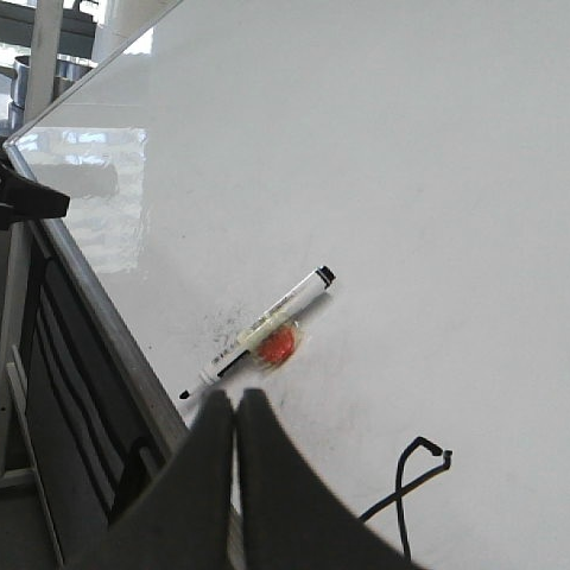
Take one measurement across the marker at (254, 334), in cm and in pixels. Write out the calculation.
Real size: about 14.2 cm
Edge pixels: (181, 397), (330, 271)
Size in the image = sqrt((330 - 181)^2 + (397 - 271)^2) = 195 px
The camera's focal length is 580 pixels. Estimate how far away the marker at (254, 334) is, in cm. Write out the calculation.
Depth = focal length * real size / size in the image = 580 * 14.2 / 195 = 42.2 cm
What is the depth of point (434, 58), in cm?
51.7
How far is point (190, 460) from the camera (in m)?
0.084
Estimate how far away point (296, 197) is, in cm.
50.3
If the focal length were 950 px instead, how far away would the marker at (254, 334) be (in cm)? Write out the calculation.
Depth = focal length * real size / size in the image = 950 * 14.2 / 195 = 69.2 cm
